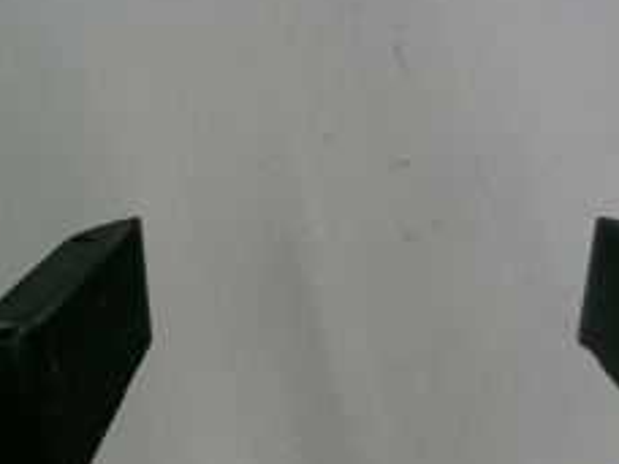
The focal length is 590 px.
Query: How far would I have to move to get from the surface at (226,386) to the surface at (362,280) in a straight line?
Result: Roughly 6.0 centimetres.
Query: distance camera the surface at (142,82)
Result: Roughly 21.0 centimetres from the viewpoint.
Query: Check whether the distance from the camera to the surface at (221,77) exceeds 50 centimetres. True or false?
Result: false
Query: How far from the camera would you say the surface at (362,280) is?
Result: The surface at (362,280) sits about 21.4 centimetres away.
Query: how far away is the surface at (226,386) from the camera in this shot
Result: It's about 20.6 centimetres away.
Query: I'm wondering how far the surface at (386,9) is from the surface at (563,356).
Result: Roughly 14.7 centimetres.
